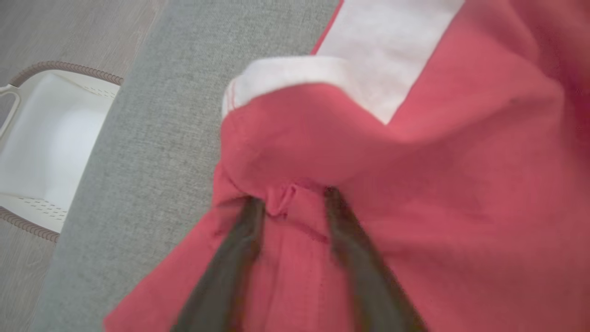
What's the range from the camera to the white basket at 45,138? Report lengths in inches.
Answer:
I'd say 14.0 inches.
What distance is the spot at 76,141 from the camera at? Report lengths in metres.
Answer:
Depth: 0.367 metres.
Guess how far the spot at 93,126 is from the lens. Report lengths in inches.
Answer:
14.7 inches.
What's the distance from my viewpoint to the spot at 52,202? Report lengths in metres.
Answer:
About 0.322 metres from the camera.
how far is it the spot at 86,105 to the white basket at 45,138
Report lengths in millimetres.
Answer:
I get 84 millimetres.
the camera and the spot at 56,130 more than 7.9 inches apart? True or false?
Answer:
true
